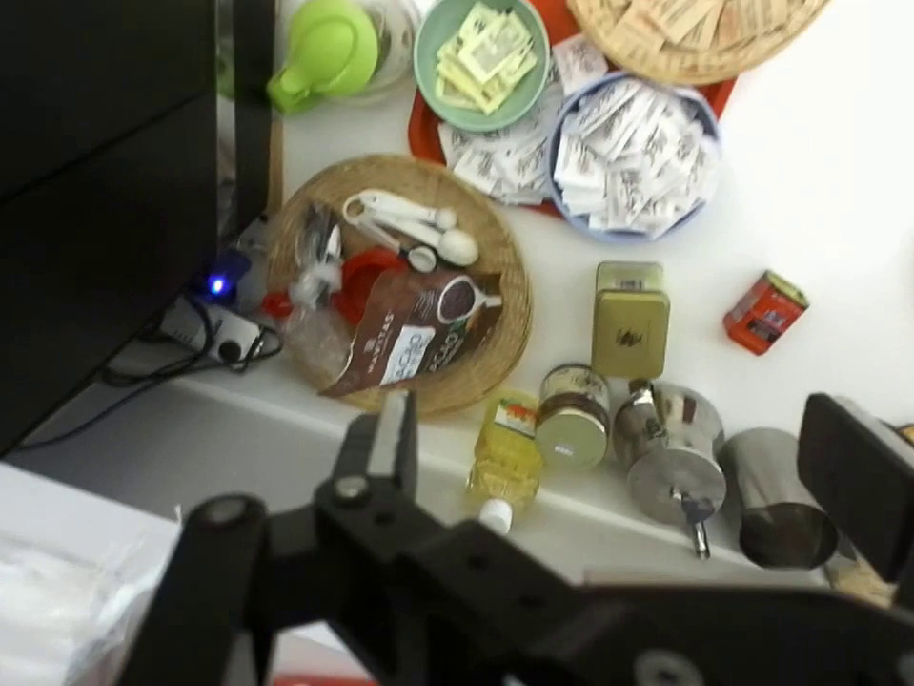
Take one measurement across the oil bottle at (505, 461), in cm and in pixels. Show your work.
Real size: about 7.3 cm
Edge pixels: (475, 455), (541, 469)
Apparent size = sqrt((541 - 475)^2 + (469 - 455)^2) = 67 px
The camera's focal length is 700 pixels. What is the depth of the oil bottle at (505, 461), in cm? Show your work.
Depth = focal length * real size / apparent size = 700 * 7.3 / 67 = 76.3 cm
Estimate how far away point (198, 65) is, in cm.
52.4
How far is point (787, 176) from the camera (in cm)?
67.2
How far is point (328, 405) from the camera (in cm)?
80.0
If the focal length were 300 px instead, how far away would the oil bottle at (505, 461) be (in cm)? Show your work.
Depth = focal length * real size / apparent size = 300 * 7.3 / 67 = 32.7 cm
